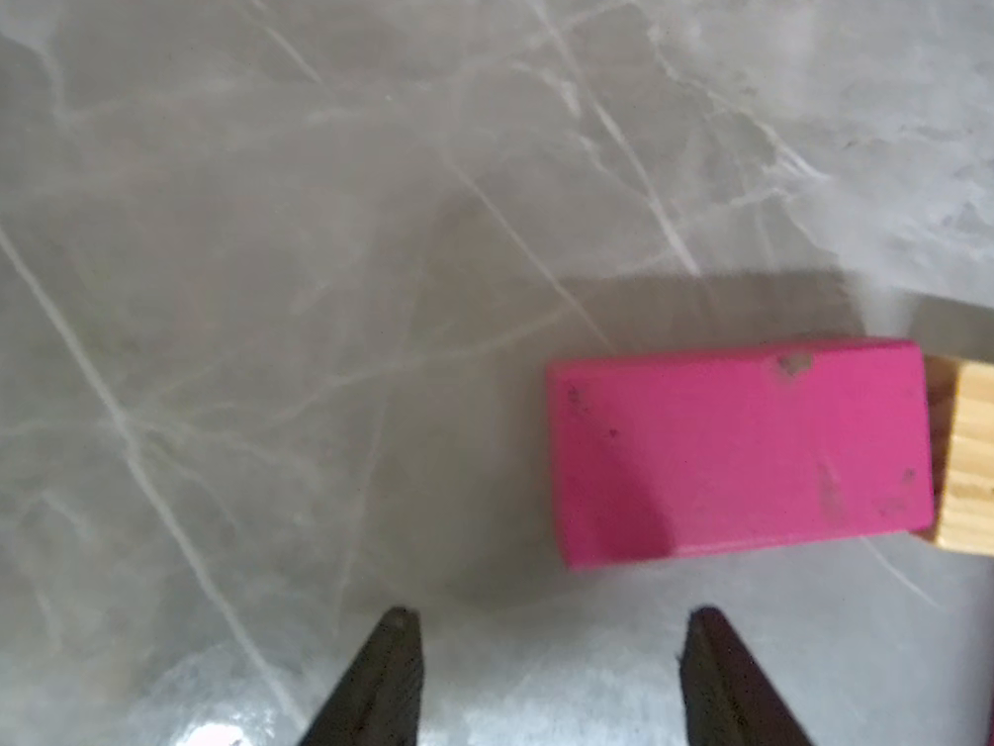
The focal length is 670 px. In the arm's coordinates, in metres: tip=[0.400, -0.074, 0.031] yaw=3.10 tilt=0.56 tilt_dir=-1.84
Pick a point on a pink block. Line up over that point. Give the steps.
Pink block: at (748, 448)
Going straight down, the gripper lands at: (535, 600)
Error right in the image ≈ 0.032 m
Error up in the image ≈ 0.025 m
Image right, in the arm's axes = (cos(yaw), sin(yaw)) = (cos(3.10), sin(3.10)) = (-0.999, 0.042)
Image up, in the arm's axes = (-sin(yaw), cos(yaw)) = (-0.042, -0.999)
Move = error right * image right + error up * image up = 0.032 * (-0.999, 0.042) + 0.025 * (-0.042, -0.999) = (-0.033, -0.024) m
Target = tip + move = (0.400, -0.074) + (-0.033, -0.024) = (0.367, -0.098) m
Distance to move = sqrt((-0.033)^2 + (-0.024)^2) = 0.041 m
Lined up before moving (within 0.02 m)? 0.041 >= 0.02, so no
